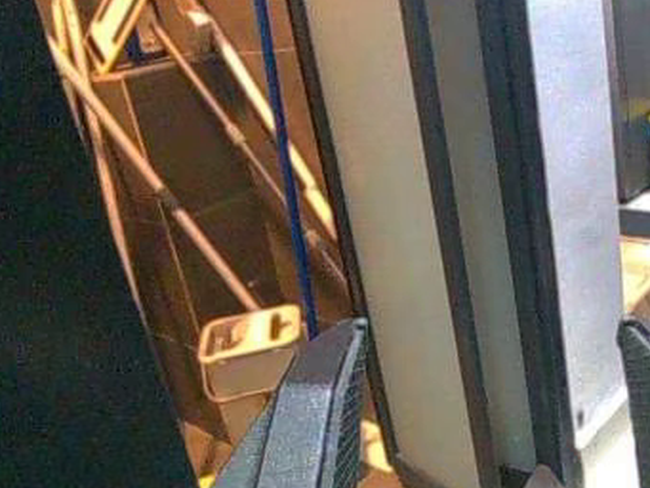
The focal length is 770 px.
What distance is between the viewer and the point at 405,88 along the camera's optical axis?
3.104 feet

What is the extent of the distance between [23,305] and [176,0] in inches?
40.70

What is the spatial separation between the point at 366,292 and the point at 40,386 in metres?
0.767

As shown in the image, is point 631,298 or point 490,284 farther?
point 631,298

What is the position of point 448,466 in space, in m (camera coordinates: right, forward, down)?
(0.182, 1.114, 0.324)

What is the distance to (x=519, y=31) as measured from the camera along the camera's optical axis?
0.961m

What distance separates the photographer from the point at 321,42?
1.065m

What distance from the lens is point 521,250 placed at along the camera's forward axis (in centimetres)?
103.9

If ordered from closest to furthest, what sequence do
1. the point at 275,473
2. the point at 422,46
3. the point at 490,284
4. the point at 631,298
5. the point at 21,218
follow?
the point at 275,473
the point at 21,218
the point at 422,46
the point at 490,284
the point at 631,298

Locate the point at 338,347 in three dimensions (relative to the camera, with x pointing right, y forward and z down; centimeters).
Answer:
(0.2, 9.7, 1.3)

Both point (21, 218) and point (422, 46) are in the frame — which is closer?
point (21, 218)

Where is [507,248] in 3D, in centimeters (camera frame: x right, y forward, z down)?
(25.4, 104.6, 0.6)

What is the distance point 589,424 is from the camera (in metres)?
1.166

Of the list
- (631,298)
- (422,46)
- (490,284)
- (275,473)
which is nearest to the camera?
(275,473)

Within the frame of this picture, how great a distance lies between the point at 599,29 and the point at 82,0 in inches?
33.35

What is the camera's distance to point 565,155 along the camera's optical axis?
1048 mm

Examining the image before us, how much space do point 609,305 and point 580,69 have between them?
0.373m

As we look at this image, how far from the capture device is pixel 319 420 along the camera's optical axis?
8.4 cm

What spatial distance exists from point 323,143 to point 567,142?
34.6cm

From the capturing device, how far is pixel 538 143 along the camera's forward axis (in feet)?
3.291

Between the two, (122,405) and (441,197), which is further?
(441,197)

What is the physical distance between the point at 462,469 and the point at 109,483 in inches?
29.12

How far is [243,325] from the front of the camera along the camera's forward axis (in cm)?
134.6
